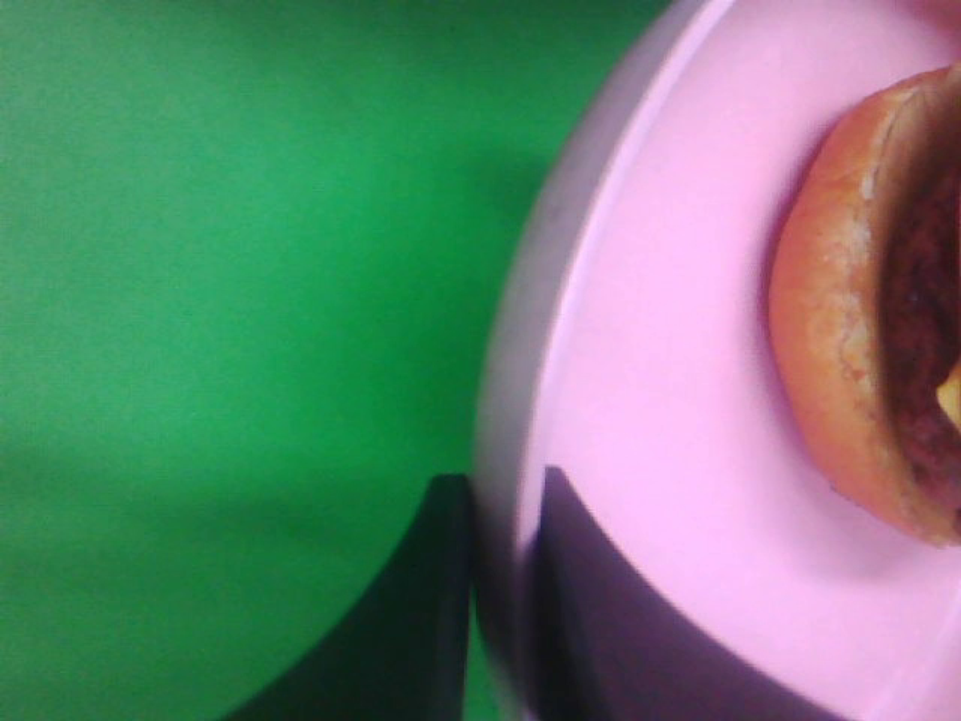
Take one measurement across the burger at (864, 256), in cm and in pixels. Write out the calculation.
Actual size ~ 8.7 cm
Opposite edges: (864, 101), (864, 506)
Size in pixels = 506 - 101 = 405 px
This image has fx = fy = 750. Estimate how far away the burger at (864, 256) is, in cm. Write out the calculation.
Distance from the camera = focal length * actual size / size in pixels = 750 * 8.7 / 405 = 16.1 cm
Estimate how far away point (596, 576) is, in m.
0.086
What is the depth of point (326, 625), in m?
0.240
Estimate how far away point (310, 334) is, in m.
0.227
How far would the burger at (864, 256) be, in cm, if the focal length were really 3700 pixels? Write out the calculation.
Distance from the camera = focal length * actual size / size in pixels = 3700 * 8.7 / 405 = 79.5 cm
